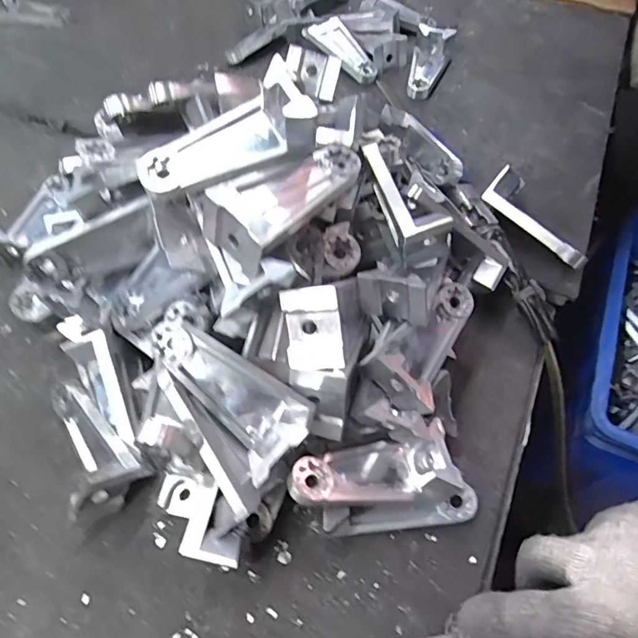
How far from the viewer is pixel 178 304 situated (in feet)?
0.92

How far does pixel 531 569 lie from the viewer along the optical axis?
0.951ft

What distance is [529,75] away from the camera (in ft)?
1.74

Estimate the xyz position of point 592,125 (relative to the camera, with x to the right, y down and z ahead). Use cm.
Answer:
(28.6, -20.2, 50.6)

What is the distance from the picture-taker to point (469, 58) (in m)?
0.56

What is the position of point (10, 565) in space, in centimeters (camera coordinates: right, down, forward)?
(-18.5, 14.8, 29.0)

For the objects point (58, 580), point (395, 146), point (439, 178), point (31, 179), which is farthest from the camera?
point (31, 179)

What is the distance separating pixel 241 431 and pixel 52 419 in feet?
0.51

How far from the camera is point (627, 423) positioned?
70.5 centimetres

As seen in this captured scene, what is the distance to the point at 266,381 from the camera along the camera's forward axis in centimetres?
26.4

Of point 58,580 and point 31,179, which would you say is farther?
point 31,179

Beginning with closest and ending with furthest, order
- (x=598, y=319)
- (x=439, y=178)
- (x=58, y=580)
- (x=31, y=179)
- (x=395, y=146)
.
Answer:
(x=58, y=580) < (x=395, y=146) < (x=439, y=178) < (x=31, y=179) < (x=598, y=319)

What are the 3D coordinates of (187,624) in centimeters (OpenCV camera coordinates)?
(-7.5, 17.4, 27.5)

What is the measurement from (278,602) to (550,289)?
30.5 cm

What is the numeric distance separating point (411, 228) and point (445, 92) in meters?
0.31

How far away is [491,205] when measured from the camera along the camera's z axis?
40.4cm

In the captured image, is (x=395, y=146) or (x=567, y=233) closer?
(x=395, y=146)

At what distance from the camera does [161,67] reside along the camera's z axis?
573 millimetres

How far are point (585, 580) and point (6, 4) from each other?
82.8cm

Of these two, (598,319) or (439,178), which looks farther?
(598,319)

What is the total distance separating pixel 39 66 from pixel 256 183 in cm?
48.0

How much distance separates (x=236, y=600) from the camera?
0.924 ft
